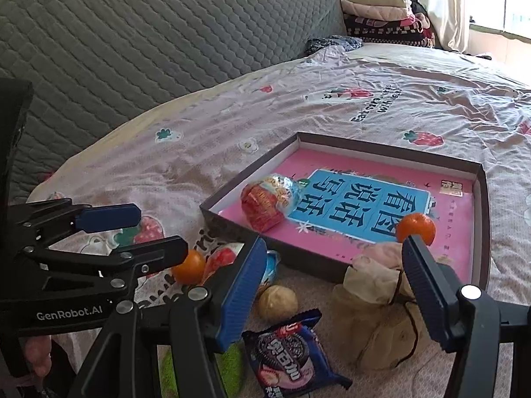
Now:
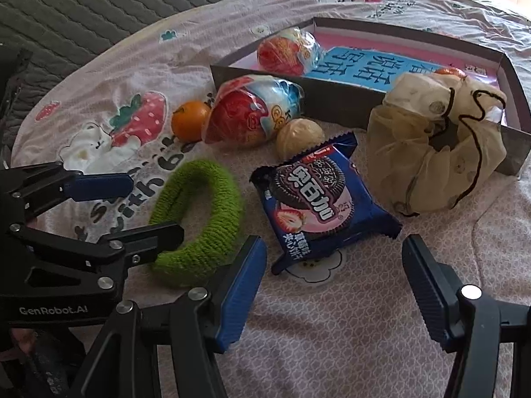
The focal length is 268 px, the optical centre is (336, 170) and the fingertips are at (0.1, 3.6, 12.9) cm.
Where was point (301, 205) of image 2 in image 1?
[277, 367]
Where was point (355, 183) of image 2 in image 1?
[316, 355]
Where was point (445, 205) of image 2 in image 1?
[388, 366]
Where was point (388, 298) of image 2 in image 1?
out of view
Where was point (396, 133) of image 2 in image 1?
[353, 309]
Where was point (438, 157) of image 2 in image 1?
[384, 333]
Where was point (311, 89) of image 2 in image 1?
[287, 252]
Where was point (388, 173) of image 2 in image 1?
[345, 340]
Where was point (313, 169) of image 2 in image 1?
[285, 343]
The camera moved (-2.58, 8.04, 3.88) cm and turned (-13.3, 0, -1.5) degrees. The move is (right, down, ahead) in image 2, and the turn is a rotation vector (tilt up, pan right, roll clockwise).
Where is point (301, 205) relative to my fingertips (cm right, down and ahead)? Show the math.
Match in image 1: (277, 367)
Lens distortion: too large to triangulate
Estimated depth ≈ 13.3 cm
Right of the camera = (x − centre x) × depth / focal length = (301 − 336) × 13.3 / 268 = -1.7 cm
Down from the camera = (y − centre y) × depth / focal length = (205 − 170) × 13.3 / 268 = 1.7 cm
Offset = (right, down, depth) − fingertips = (-1.7, 1.7, 13.3) − (0.1, 3.6, 12.9) = (-1.8, -1.9, 0.4) cm
If I closed now, would that point be between the fingertips? maybe
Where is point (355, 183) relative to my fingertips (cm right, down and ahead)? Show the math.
Match in image 1: (316, 355)
Lens distortion: too large to triangulate
Estimated depth ≈ 13.7 cm
Right of the camera = (x − centre x) × depth / focal length = (355 − 336) × 13.7 / 268 = 1.0 cm
Down from the camera = (y − centre y) × depth / focal length = (183 − 170) × 13.7 / 268 = 0.7 cm
Offset = (right, down, depth) − fingertips = (1.0, 0.7, 13.7) − (0.1, 3.6, 12.9) = (0.9, -2.9, 0.8) cm
If I closed now, would that point be between the fingertips? no
